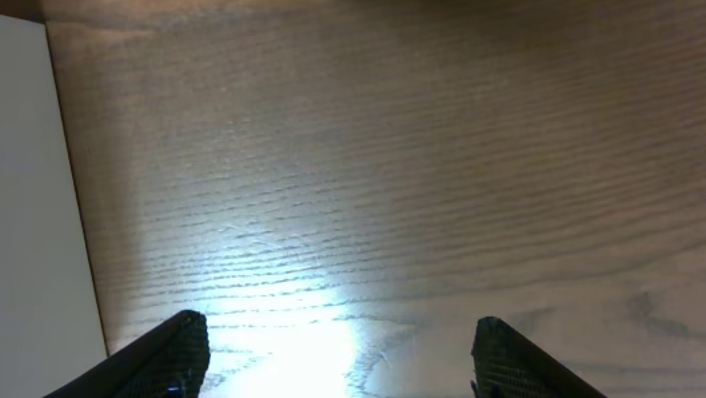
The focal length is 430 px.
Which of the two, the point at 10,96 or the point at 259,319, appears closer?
the point at 10,96

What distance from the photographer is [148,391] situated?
0.228ft

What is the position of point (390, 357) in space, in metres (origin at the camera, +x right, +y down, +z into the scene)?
(0.021, 0.092, 0.255)

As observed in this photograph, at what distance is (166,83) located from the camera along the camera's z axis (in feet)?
0.697

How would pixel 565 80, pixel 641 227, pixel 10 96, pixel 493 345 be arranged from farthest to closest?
pixel 641 227, pixel 565 80, pixel 10 96, pixel 493 345

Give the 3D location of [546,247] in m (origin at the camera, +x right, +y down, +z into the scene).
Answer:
(0.107, 0.027, 0.244)

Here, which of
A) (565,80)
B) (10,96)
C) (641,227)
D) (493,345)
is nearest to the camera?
(493,345)

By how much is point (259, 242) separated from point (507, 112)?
148 millimetres

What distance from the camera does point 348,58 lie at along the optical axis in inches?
8.46

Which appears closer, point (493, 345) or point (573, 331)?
point (493, 345)

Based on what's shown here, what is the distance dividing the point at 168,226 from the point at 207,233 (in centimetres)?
2.1

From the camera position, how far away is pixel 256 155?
0.224 meters

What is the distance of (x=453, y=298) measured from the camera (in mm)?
248

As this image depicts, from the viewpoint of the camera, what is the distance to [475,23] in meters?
0.214

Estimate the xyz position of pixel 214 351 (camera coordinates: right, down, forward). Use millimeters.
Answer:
(-80, 88, 248)

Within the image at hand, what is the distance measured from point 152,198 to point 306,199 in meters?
0.081

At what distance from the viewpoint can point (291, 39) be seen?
0.693 feet

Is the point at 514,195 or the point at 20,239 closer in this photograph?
the point at 20,239

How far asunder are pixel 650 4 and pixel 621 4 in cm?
1.5

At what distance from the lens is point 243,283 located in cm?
24.0

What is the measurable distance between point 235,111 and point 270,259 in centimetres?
8.1

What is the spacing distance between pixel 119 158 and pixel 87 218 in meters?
0.038

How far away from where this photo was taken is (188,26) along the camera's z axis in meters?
0.207
